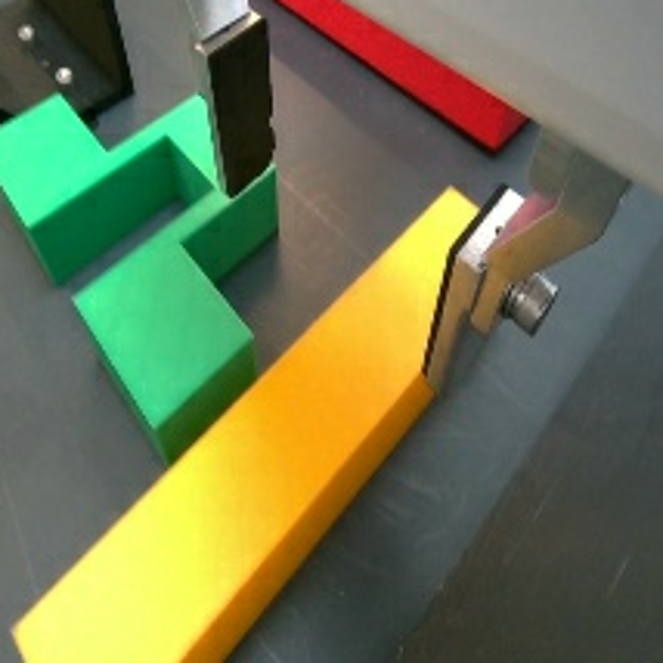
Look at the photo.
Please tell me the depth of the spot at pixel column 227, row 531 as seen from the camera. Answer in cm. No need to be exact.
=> 14 cm
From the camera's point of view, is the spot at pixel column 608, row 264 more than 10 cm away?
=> Yes
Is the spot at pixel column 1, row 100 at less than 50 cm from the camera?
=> Yes
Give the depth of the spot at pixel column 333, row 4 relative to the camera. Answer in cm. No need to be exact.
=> 32 cm
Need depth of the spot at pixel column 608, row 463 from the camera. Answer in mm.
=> 162 mm
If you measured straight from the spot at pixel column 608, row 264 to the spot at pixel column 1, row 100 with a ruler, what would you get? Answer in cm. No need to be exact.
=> 32 cm
